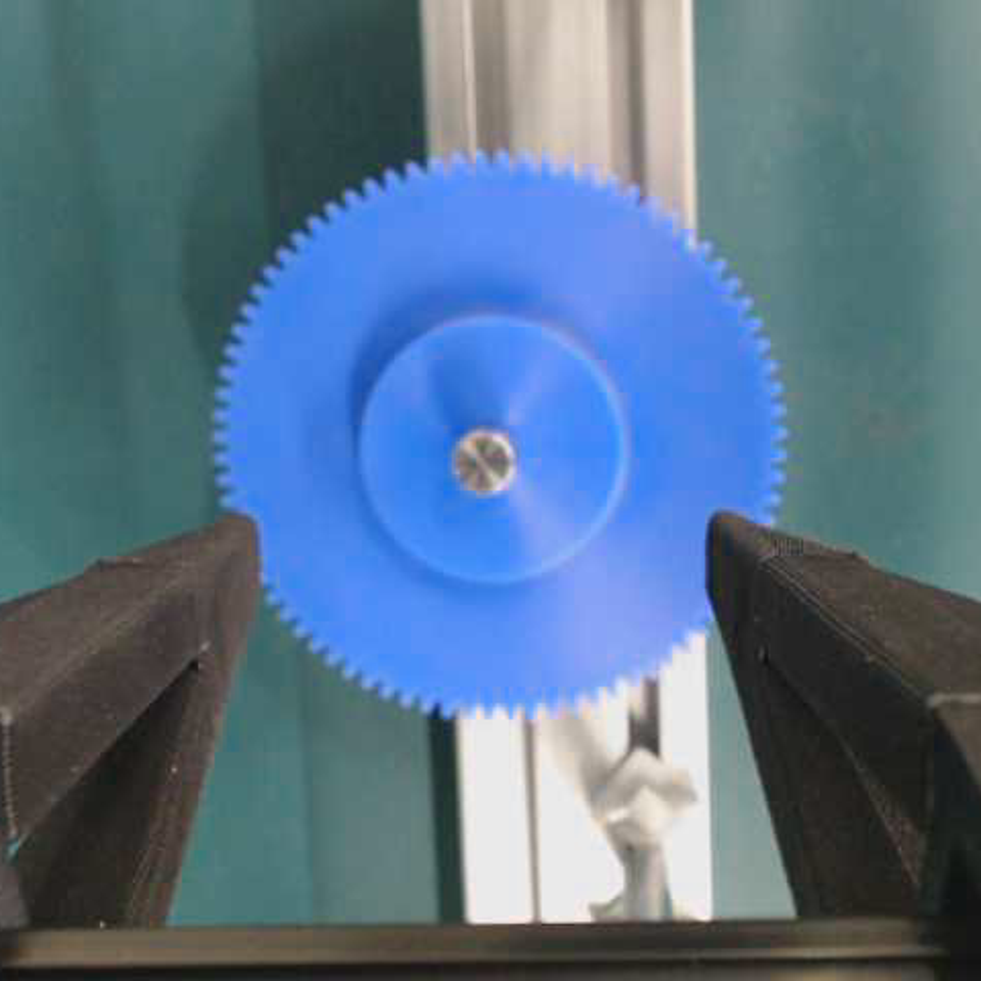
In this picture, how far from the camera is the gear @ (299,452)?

Estimated at 0.279 m.

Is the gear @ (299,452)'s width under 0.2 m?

Yes

